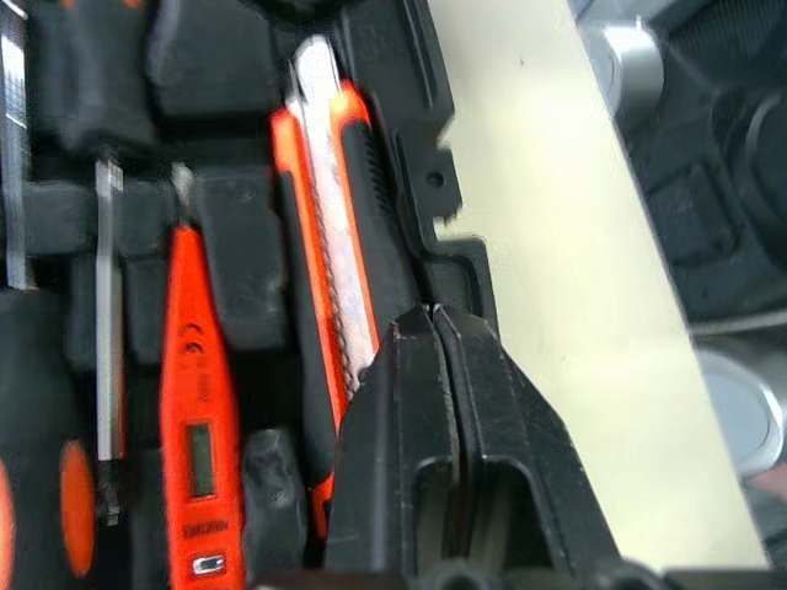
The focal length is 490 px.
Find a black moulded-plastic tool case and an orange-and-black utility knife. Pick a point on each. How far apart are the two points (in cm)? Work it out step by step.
Black moulded-plastic tool case: at (214, 62), depth: about 13.5 cm
Orange-and-black utility knife: at (351, 252), depth: about 12.5 cm
Offset in the image plane: about 6.7 cm
Depth offset = 13.5 - 12.5 = 1.0 cm
Distance = sqrt(offset in the image plane^2 + depth offset^2) = sqrt(6.7^2 + 1.0^2) = 6.8 cm
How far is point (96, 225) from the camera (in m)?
0.121
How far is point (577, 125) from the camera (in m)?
0.170
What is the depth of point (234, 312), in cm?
11.7
